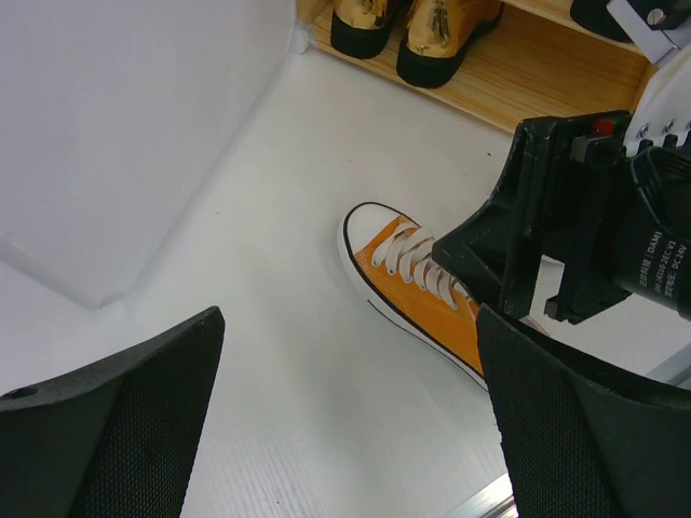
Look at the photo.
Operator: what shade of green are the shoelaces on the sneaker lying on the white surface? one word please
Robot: white
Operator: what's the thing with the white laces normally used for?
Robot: wearing on a foot
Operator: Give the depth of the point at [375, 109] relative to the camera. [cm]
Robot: Roughly 50.9 centimetres from the viewpoint.
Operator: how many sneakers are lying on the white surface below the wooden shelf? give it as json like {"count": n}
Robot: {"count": 1}
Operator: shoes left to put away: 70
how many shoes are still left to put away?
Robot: 70 shoes
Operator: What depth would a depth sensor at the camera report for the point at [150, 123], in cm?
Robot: The point at [150, 123] sits about 32.4 centimetres away.
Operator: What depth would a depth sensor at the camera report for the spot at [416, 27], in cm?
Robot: It's roughly 45.8 centimetres from the lens.
